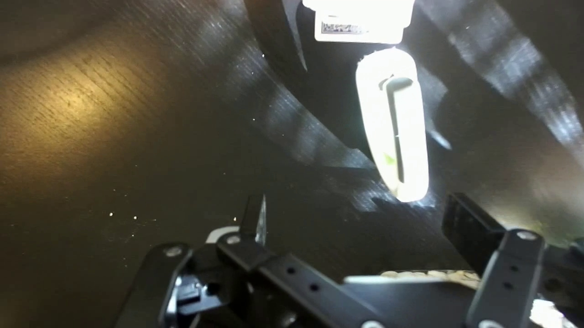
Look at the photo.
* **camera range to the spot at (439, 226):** 31 centimeters.
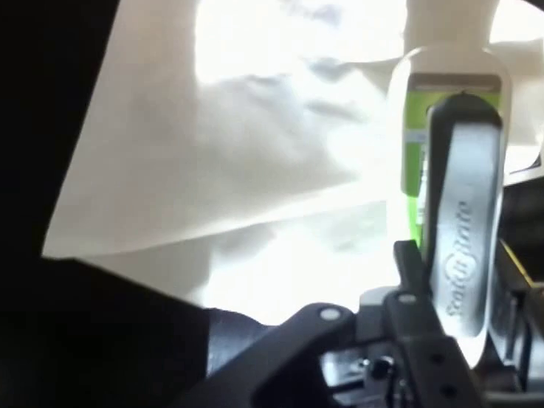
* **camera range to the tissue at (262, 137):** 22 centimeters.
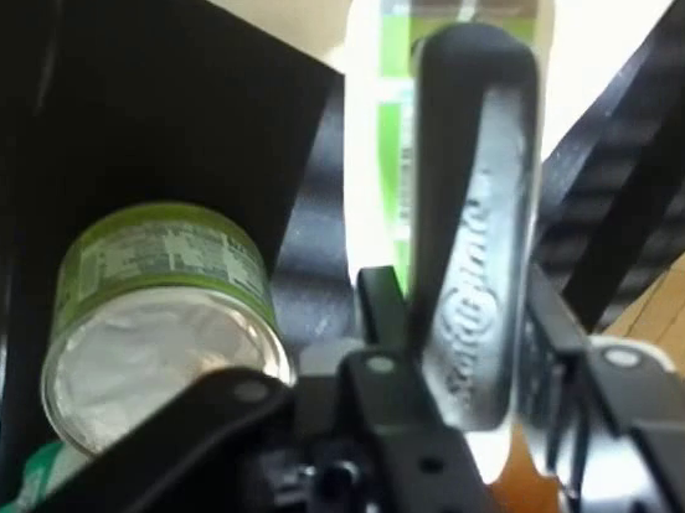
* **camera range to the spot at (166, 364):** 32 centimeters.
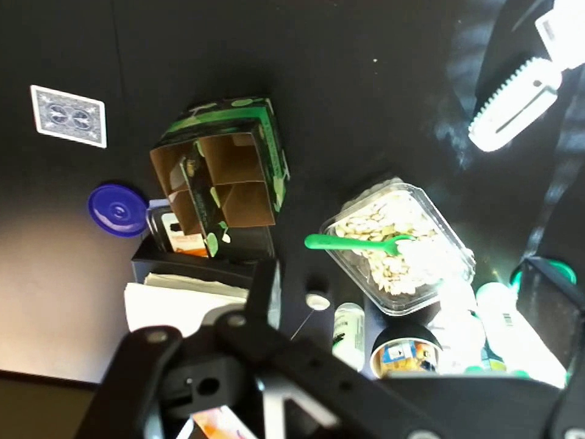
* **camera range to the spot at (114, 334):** 84 centimeters.
